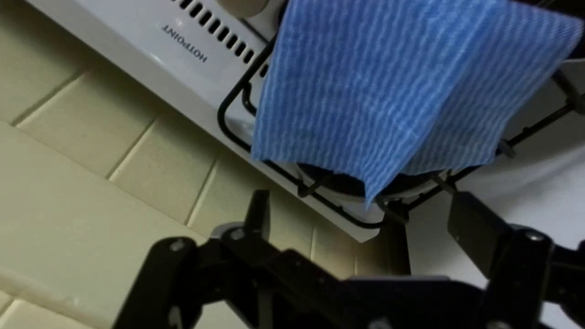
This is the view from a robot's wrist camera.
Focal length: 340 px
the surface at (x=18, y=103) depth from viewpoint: 11 inches.
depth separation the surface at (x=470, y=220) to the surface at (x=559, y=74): 4 inches.
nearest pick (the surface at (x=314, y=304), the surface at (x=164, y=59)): The surface at (x=314, y=304).
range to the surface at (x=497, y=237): 5 inches.
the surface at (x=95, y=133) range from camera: 12 inches.
